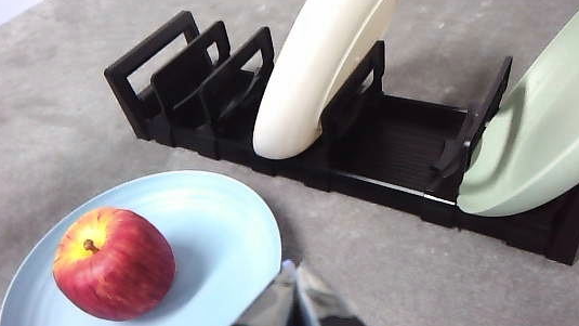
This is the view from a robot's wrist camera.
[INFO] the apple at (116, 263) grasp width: 7.6 cm
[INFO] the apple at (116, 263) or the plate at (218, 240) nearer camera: the apple
